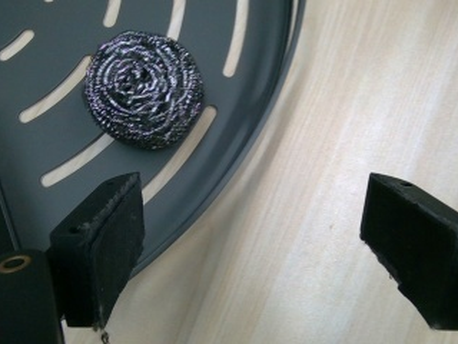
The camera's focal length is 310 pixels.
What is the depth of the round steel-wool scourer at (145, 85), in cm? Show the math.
True size ≈ 5.6 cm
Edge pixels: (126, 142), (162, 36)
Apparent size = √((162 − 126)² + (142 − 36)²) = 112 px
Distance = focal length × true size ÷ apparent size = 310 × 5.6 ÷ 112 = 15.5 cm
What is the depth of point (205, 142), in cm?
18.5
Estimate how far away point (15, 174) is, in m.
0.178
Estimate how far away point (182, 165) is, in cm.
18.3
